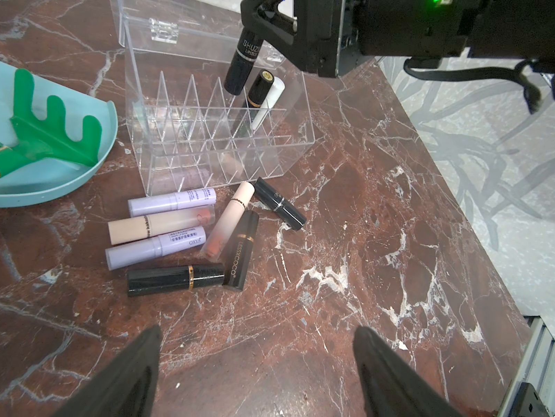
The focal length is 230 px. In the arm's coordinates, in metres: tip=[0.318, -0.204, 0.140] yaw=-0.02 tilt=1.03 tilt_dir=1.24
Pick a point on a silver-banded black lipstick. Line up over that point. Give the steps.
Silver-banded black lipstick: at (248, 47)
Where the gripper would land: (186, 340)
Offset right in the image ≈ 0.002 m
Offset up in the image ≈ 0.217 m
Image right, in the arm's axes = (cos(yaw), sin(yaw)) = (cos(-0.02), sin(-0.02)) = (1.000, -0.020)
Image up, in the arm's axes = (-sin(yaw), cos(yaw)) = (0.020, 1.000)
Move = offset right · image right + offset up · image up = 0.002 · (1.000, -0.020) + 0.217 · (0.020, 1.000) = (0.006, 0.217) m
Target = tip + move = (0.318, -0.204) + (0.006, 0.217) = (0.324, 0.013) m
Length of the move = √(0.006² + 0.217²) = 0.217 m
Lined up before the move (within 0.02 m)? 0.217 ≥ 0.02, so no
